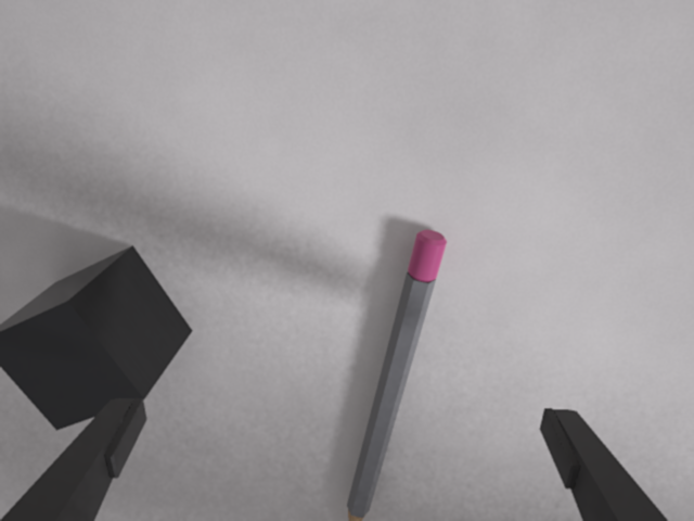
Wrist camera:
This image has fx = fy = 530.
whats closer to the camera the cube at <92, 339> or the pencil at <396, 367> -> the cube
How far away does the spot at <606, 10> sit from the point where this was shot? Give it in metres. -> 0.12 metres
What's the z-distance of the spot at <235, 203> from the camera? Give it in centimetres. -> 15 centimetres
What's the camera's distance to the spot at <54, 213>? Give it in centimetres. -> 16 centimetres
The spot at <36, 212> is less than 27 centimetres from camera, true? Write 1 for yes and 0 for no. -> 1
